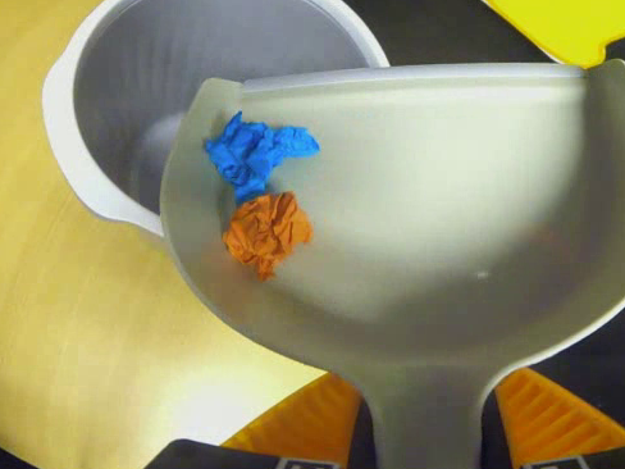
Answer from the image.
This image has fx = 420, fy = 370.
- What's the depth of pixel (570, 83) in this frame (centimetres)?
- Its depth is about 14.9 cm.
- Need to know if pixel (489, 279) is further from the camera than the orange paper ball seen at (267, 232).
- No
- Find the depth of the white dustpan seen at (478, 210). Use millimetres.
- It's about 165 mm away.
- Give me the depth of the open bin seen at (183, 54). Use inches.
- It's about 11.8 in away.
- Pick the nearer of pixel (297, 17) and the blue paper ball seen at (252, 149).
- The nearer one is the blue paper ball seen at (252, 149).
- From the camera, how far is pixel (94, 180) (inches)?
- 7.6 in.
